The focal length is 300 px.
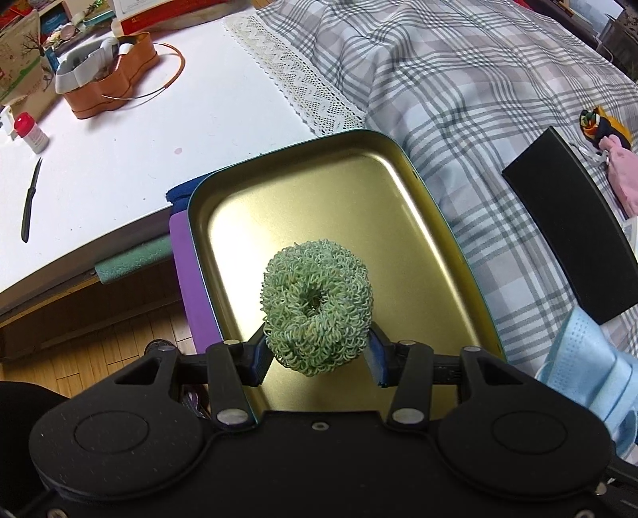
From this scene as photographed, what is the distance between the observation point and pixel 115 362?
466 millimetres

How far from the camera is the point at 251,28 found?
382 millimetres

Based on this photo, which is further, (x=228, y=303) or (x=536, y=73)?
(x=536, y=73)

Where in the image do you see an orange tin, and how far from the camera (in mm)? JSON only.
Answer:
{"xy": [111, 80], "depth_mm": 286}

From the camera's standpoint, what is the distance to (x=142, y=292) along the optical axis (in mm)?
489

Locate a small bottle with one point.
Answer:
(31, 133)

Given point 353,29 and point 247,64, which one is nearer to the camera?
point 353,29

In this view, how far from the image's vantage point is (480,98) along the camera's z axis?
235mm

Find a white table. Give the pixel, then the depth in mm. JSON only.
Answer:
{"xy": [139, 139], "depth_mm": 306}

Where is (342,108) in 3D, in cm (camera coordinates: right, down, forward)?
(2.4, -17.6, 31.3)

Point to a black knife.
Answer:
(29,203)

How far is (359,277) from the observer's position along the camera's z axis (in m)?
0.12

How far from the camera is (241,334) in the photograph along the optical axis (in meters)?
0.22

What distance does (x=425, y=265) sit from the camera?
25.0 cm

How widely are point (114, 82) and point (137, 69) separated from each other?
0.06 meters

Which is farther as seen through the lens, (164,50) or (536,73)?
(164,50)

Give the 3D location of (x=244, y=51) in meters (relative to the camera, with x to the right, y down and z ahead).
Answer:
(-0.122, -0.328, 0.372)

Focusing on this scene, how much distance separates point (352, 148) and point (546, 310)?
22.7 centimetres

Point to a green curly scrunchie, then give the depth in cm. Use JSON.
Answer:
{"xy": [316, 311], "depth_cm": 11.6}

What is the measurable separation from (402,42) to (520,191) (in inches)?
7.99

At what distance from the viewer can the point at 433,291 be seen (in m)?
0.24

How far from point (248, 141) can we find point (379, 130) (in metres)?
0.14

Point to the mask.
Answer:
(589, 366)
